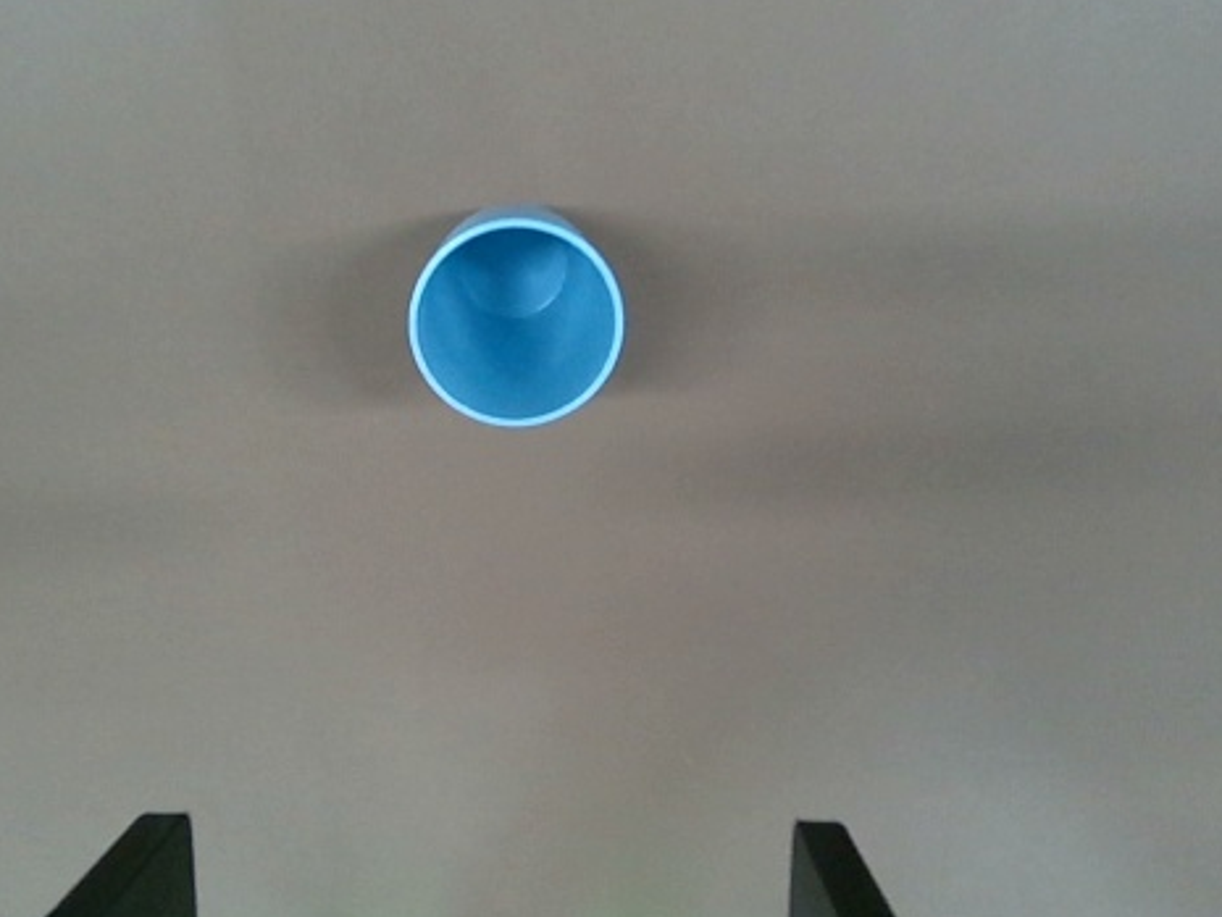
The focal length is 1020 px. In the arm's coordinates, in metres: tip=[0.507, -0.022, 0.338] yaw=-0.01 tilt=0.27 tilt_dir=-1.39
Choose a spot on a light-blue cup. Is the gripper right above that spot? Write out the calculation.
Light-blue cup: pixel (519, 316)
Spot straight below the gripper: (498, 356)
Offset right in the picture ≈ 0.010 m
Offset up in the picture ≈ 0.007 m
Picture right, in the arm's axes = (cos(yaw), sin(yaw)) = (cos(-0.01), sin(-0.01)) = (1.000, -0.010)
Picture up, in the arm's axes = (-sin(yaw), cos(yaw)) = (0.010, 1.000)
Move = offset right × picture right + offset up × picture up = 0.010 × (1.000, -0.010) + 0.007 × (0.010, 1.000) = (0.010, 0.007) m
New position = tip + move = (0.507, -0.022) + (0.010, 0.007) = (0.517, -0.015) m
Distance to move = √(0.010² + 0.007²) = 0.012 m
Lined up (within 0.02 m)? 0.012 < 0.02, so yes
